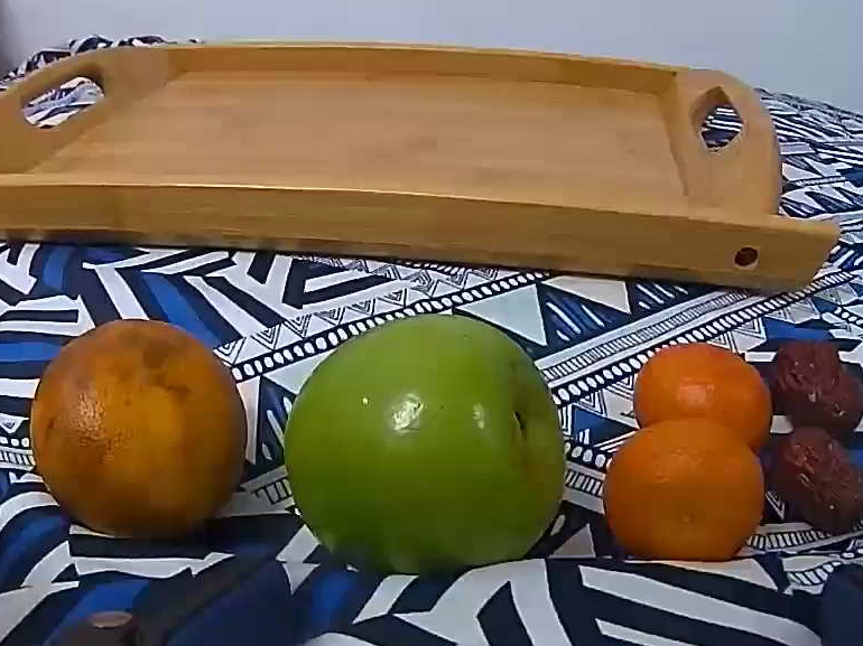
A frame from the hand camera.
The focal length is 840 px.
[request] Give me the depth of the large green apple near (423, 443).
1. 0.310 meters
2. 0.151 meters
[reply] 2
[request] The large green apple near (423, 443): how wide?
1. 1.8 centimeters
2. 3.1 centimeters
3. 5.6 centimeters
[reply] 3
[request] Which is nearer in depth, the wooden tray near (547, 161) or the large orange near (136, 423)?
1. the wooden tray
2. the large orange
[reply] 2
